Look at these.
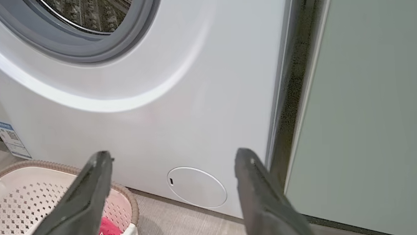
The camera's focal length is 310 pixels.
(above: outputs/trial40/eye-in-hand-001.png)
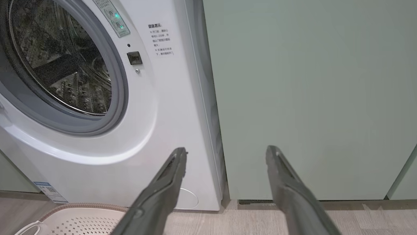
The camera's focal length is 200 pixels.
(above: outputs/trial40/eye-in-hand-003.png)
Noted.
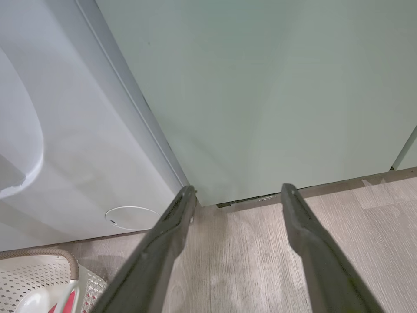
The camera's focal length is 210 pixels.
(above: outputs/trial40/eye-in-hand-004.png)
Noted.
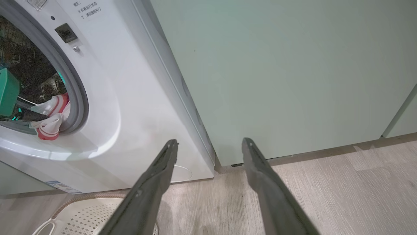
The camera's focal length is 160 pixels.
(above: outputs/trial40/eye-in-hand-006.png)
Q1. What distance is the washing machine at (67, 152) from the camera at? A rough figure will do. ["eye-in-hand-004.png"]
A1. 321 mm

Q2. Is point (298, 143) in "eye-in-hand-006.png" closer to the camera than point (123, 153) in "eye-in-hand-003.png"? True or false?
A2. true

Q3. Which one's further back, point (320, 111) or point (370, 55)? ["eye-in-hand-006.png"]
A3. point (320, 111)

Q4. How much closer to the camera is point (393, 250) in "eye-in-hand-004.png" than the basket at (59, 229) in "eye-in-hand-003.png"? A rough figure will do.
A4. 165 mm

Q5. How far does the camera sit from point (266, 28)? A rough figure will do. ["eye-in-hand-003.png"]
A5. 292 mm

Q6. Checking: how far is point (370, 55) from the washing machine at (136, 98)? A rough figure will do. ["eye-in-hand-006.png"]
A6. 386 mm

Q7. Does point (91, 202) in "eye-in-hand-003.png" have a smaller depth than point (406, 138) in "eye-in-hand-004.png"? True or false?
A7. false

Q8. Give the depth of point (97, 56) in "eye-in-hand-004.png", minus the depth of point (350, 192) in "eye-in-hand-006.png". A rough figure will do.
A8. -169 mm

